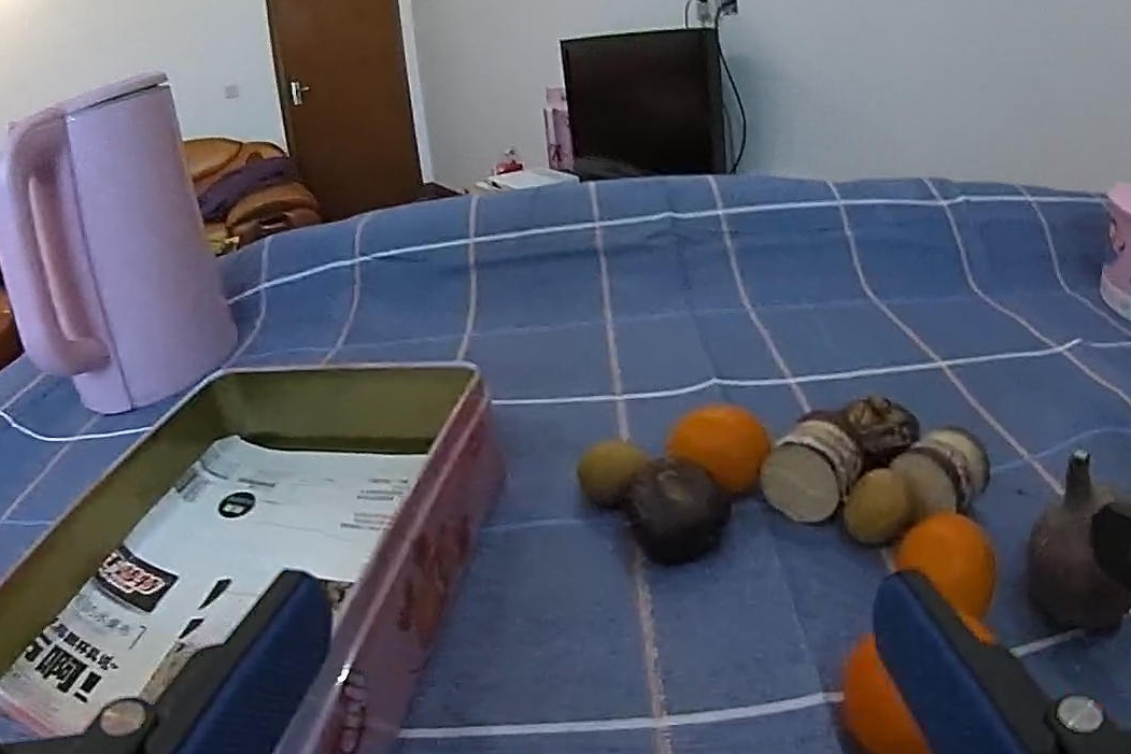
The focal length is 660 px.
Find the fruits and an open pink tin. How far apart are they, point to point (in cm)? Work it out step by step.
Fruits: at (716, 449), depth ~ 24.1 cm
Open pink tin: at (425, 556), depth ~ 19.4 cm
Gap in the image plane ~ 10.1 cm
Depth gap = 24.1 - 19.4 = 4.7 cm
Distance = sqrt(gap in the image plane**2 + depth gap**2) = sqrt(10.1**2 + 4.7**2) = 11.1 cm
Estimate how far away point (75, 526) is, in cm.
19.2
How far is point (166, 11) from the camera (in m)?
2.870
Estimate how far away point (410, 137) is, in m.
4.098
